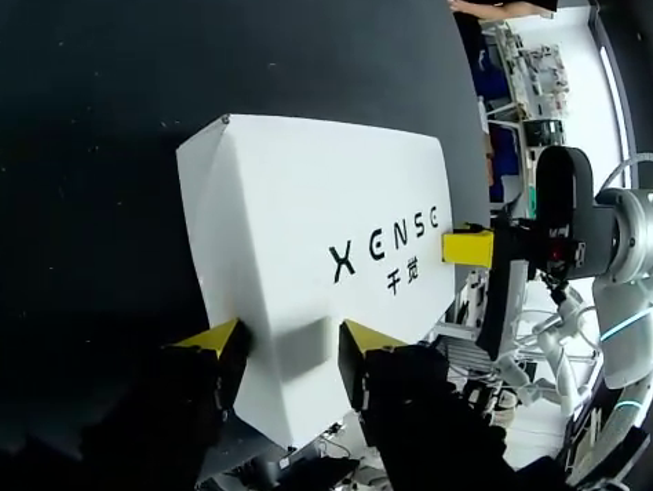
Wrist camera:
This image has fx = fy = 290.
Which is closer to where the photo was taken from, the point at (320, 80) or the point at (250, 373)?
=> the point at (250, 373)
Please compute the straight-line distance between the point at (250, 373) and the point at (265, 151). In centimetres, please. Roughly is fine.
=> about 8 centimeters
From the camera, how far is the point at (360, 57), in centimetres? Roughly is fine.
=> about 20 centimeters
